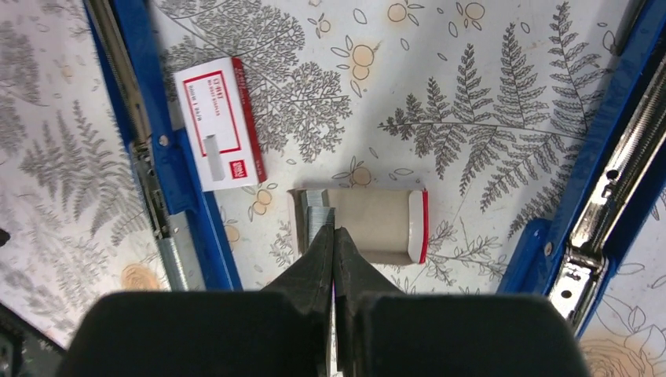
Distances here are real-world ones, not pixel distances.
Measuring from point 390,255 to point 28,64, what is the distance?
0.28 m

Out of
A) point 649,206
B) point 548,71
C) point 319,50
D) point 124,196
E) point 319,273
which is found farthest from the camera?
point 124,196

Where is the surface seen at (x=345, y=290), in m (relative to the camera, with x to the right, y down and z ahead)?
(0.002, 0.023, 0.078)

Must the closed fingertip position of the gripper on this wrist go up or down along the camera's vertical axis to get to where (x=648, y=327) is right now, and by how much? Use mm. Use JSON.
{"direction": "down", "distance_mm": 44}

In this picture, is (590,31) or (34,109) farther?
(34,109)

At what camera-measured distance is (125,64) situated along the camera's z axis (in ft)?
0.59

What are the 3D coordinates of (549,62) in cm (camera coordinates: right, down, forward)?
(9.0, -5.5, 14.3)

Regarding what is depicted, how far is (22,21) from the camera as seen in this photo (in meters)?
0.23

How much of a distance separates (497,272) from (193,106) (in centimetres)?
18.3

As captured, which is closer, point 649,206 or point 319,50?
point 649,206

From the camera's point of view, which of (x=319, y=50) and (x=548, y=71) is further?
(x=319, y=50)

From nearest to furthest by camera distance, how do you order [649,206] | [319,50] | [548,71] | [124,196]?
[649,206], [548,71], [319,50], [124,196]

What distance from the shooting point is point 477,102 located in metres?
0.15

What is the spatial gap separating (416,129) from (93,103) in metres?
0.21

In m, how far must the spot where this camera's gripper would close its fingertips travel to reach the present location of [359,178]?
0.04

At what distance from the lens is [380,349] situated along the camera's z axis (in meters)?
0.03

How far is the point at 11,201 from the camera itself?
276 mm

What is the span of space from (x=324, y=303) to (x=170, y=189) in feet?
0.49

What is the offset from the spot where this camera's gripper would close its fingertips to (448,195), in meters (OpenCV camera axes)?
(0.056, -0.017, 0.019)

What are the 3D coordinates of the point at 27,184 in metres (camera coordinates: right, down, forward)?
(-0.244, -0.007, 0.265)

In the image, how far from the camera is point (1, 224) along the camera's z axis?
288 mm

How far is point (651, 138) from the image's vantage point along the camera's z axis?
116 millimetres

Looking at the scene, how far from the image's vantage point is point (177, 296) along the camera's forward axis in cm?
3.4

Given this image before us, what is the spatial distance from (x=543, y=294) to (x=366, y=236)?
8.5cm

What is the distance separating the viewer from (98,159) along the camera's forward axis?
0.24 metres

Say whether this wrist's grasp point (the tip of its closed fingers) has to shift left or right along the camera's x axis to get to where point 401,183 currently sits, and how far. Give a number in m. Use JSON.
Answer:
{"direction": "right", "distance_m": 0.034}

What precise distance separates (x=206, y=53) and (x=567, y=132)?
0.19 meters
